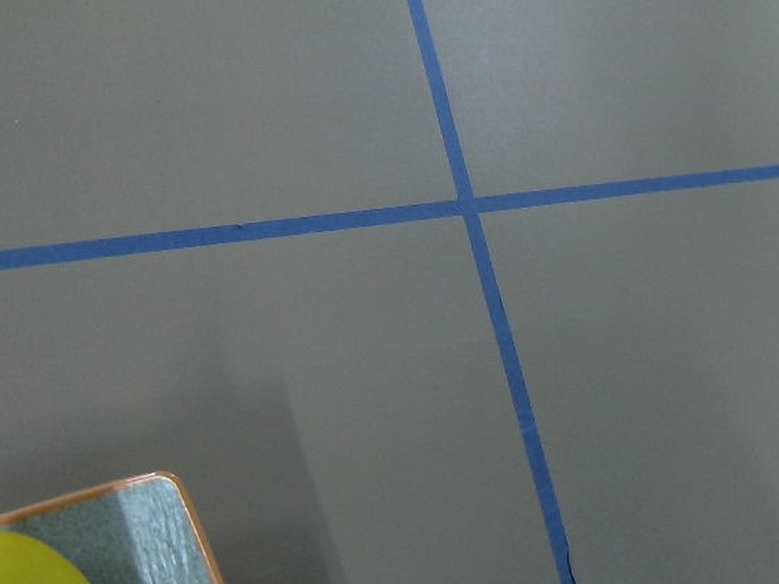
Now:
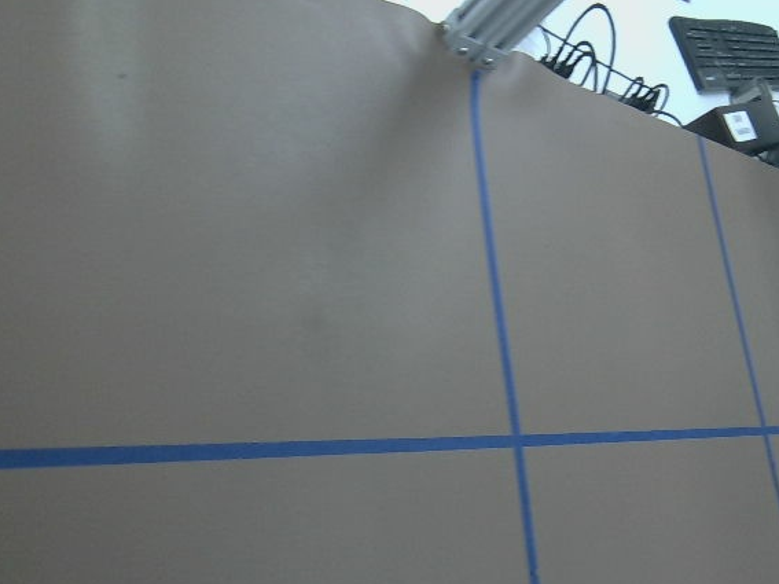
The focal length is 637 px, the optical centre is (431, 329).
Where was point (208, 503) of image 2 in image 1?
[683, 223]
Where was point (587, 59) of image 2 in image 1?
out of view
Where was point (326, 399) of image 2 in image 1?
[746, 130]
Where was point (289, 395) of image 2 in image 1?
[715, 129]
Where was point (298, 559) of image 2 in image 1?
[767, 265]
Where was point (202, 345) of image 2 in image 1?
[637, 95]
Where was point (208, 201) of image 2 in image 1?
out of view
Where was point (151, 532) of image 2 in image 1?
[650, 247]
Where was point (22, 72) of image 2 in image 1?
out of view
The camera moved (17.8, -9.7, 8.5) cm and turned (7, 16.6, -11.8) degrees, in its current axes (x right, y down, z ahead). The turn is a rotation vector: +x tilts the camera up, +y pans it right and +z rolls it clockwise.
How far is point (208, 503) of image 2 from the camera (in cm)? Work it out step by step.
Same point in image 1: (683, 223)
Lens distortion: small
Without the rotation = (683, 223) rotated by (-7, -16.6, 11.8) degrees = (493, 338)
Shift in x = 493 - 208 = 285 px
Pixels from centre = 493 - 431 = 62 px
Depth = (focal length × move right - pixels from centre × move ahead) / shift = (637 × 17.8 - 62 × 8.5) / 285 = (11338.6 - 527) / 285 = 10811.6 / 285 = 37.9 cm
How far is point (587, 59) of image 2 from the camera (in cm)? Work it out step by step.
Same point in image 1: out of view, so can't triangulate
Estimated depth ≈ 86.4 cm
